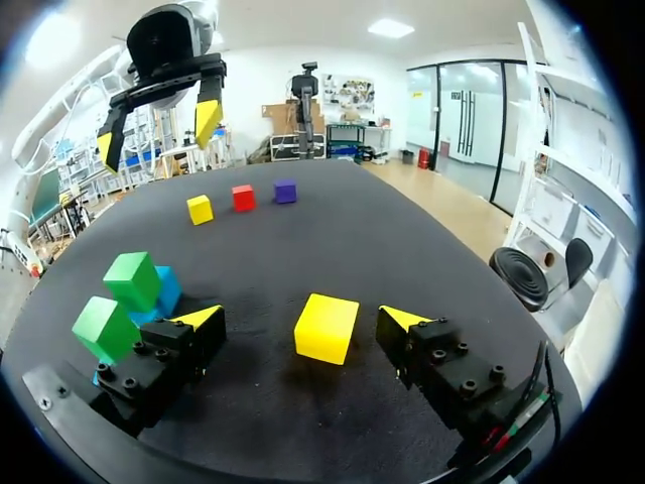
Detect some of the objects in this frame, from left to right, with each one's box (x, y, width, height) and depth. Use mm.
1. green cube: [104, 252, 58, 61]; 94 mm
2. blue cube: [155, 266, 26, 52]; 138 mm
3. yellow cube: [187, 195, 27, 30]; 269 mm
4. red cube: [232, 185, 24, 27]; 301 mm
5. cardboard box: [262, 100, 64, 35]; 3532 mm
6. purple cube: [274, 179, 23, 25]; 318 mm
7. black humanoid robot: [291, 63, 27, 96]; 1982 mm
8. yellow cube: [294, 293, 65, 72]; 107 mm
9. black trash bin: [402, 150, 12, 14]; 4058 mm
10. red fire extinguisher: [417, 148, 13, 21]; 3763 mm

